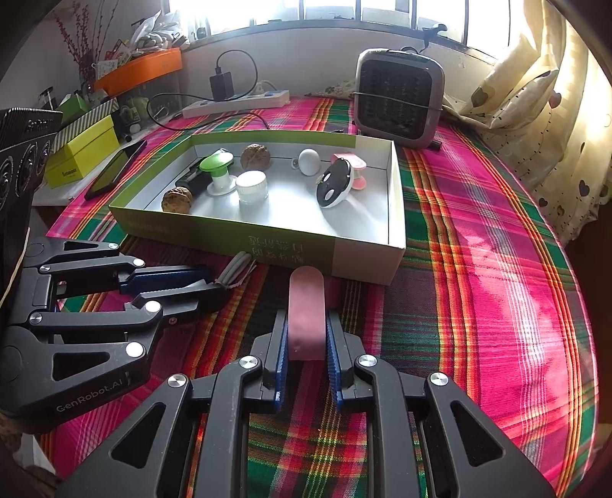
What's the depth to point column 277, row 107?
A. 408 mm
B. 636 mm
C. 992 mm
A
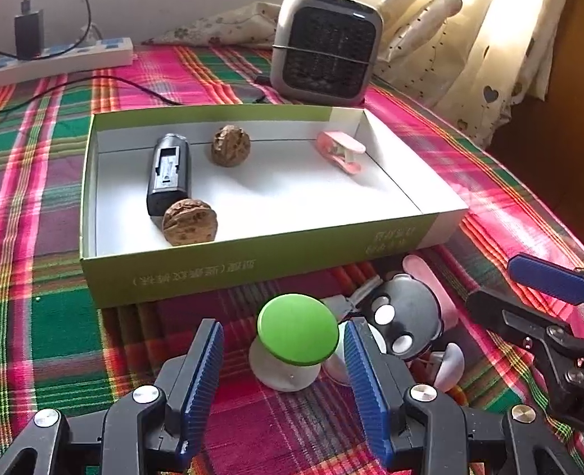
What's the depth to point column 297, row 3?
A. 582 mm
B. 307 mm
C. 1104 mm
B
